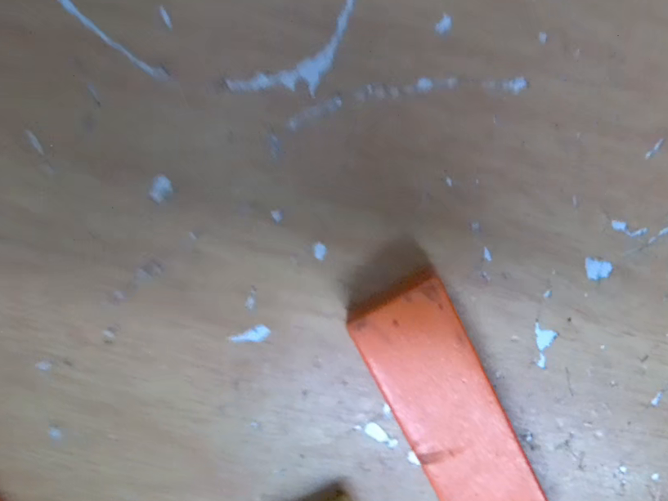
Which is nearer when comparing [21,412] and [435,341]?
[435,341]

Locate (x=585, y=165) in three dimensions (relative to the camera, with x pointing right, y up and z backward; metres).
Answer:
(0.073, 0.023, -0.152)

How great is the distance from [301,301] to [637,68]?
0.11 meters

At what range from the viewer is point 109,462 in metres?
0.17

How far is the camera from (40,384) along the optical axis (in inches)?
6.75

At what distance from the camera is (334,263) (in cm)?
16.0

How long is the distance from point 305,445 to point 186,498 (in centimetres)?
4.1

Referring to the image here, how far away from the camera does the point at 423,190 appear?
0.15m

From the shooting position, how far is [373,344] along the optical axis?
15.0cm

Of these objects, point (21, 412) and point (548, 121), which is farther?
point (21, 412)

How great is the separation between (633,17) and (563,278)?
0.07m

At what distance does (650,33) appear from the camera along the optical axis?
0.474 ft

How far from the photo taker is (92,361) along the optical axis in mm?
169

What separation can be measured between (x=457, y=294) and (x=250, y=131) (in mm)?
72

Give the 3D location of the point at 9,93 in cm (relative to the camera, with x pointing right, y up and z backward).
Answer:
(-8.1, 3.7, -15.7)

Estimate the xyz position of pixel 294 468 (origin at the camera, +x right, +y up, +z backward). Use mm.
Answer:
(-11, -65, -173)

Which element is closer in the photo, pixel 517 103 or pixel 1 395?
pixel 517 103

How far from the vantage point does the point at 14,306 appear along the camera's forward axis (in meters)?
0.17

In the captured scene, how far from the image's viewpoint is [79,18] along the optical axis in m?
0.15

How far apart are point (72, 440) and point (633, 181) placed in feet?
0.60

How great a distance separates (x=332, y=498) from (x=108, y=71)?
132 millimetres
